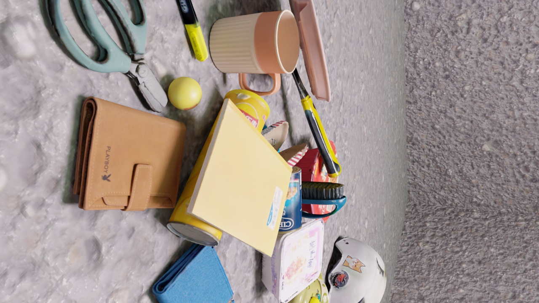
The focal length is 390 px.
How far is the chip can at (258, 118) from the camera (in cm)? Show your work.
Edges: (253, 92), (190, 241)
True size across the line of sight ≈ 22.0 cm
Apparent size = sqrt((253 - 190)^2 + (241 - 92)^2) = 162 px
Distance = focal length * true size / apparent size = 390 * 22.0 / 162 = 53.0 cm
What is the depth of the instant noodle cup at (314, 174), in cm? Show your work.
Edges: (315, 147), (320, 214)
True size across the line of sight ≈ 15.4 cm
Apparent size = sqrt((320 - 315)^2 + (214 - 147)^2) = 67 px
Distance = focal length * true size / apparent size = 390 * 15.4 / 67 = 89.6 cm
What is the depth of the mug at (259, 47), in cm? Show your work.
Edges: (209, 52), (299, 52)
True size across the line of sight ≈ 12.8 cm
Apparent size = 299 - 209 = 90 px
Distance = focal length * true size / apparent size = 390 * 12.8 / 90 = 55.5 cm
